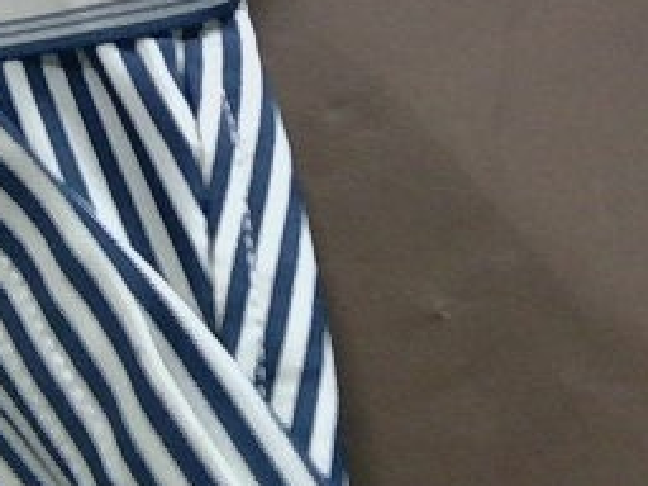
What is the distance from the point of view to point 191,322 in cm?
17.2

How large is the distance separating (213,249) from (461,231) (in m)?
0.040

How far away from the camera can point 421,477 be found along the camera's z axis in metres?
0.192

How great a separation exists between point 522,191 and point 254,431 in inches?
2.31

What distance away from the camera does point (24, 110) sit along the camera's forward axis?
0.186 meters

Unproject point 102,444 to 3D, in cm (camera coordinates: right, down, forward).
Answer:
(-3.2, 2.9, 16.9)

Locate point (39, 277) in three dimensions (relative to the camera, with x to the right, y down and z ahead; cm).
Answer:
(-4.3, 0.5, 17.3)

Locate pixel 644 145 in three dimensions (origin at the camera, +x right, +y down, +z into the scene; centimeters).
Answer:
(5.0, -1.6, 19.2)

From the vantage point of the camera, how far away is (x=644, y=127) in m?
0.192

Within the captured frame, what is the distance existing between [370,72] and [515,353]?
0.164ft

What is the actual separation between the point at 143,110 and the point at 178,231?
20 mm

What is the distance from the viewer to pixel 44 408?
0.565ft

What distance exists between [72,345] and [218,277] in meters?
0.027

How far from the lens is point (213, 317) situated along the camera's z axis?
0.183m

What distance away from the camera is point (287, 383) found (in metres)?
0.184

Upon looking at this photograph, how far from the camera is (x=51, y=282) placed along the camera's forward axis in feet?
0.566

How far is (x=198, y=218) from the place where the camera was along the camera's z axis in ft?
0.608

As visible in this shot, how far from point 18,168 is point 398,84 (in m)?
0.063
